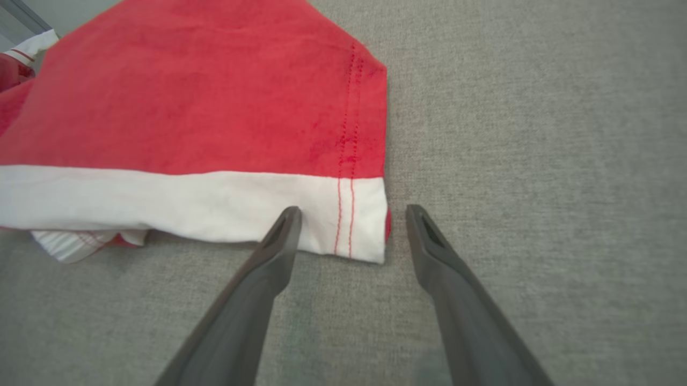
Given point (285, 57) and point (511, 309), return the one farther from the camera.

point (285, 57)

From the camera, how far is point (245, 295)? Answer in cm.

approximately 6.9 cm

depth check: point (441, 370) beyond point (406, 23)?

no

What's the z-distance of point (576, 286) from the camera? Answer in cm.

approximately 8.3 cm

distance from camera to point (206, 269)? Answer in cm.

approximately 11.9 cm

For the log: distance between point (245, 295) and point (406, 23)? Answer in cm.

approximately 17.6 cm

